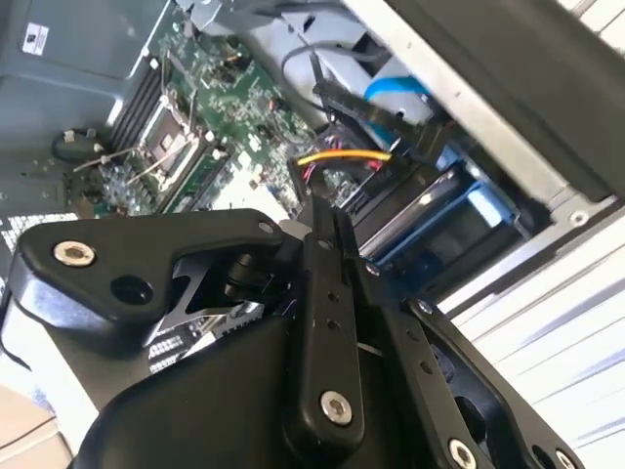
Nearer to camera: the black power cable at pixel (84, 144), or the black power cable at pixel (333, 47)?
The black power cable at pixel (333, 47).
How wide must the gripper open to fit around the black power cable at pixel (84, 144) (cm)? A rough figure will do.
5 centimeters.
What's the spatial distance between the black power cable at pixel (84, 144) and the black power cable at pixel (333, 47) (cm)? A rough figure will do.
39 centimeters.
